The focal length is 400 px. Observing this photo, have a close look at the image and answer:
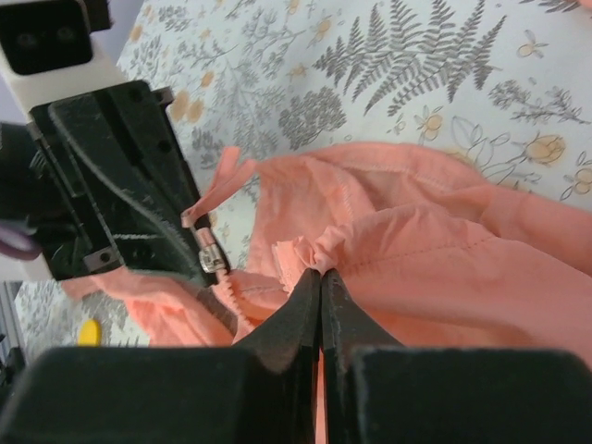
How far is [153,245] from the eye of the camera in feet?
0.76

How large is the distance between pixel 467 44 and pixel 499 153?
0.08 meters

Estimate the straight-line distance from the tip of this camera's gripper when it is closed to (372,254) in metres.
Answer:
0.02

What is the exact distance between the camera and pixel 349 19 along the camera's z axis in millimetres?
335

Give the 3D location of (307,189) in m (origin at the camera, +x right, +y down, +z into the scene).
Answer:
(0.010, -0.026, 0.315)

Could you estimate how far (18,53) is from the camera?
0.694 feet

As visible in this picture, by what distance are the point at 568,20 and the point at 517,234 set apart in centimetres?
13.0

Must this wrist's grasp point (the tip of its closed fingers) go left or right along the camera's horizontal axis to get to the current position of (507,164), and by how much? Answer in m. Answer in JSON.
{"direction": "right", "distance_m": 0.114}

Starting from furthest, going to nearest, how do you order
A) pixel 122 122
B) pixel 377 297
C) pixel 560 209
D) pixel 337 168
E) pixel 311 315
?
pixel 337 168, pixel 122 122, pixel 560 209, pixel 377 297, pixel 311 315

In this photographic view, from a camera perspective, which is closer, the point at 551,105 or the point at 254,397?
the point at 254,397

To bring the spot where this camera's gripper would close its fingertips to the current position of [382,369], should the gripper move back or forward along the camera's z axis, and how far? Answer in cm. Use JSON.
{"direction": "back", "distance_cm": 11.7}

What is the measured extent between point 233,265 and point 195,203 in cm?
16.9

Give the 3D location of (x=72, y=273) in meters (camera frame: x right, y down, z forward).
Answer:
(-0.191, 0.044, 0.355)

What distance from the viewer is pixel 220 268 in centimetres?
19.2

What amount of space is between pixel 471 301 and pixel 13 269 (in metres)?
0.34

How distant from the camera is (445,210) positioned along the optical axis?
23.6cm

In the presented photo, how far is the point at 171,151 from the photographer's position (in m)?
0.23

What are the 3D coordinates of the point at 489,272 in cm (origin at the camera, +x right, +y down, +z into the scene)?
(8.6, 2.2, 17.2)

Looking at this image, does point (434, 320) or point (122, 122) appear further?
point (122, 122)

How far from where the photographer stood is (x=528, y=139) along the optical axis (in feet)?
0.72

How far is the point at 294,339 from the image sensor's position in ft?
0.26

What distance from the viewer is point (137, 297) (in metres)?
0.39

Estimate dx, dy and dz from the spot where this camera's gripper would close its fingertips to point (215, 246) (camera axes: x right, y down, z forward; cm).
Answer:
(-4.7, -0.8, 4.3)

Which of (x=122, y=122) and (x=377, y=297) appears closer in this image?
(x=377, y=297)

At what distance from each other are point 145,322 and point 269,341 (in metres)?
0.36

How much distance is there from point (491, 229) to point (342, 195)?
10.4 cm

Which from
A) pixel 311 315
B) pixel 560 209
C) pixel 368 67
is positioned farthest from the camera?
pixel 368 67
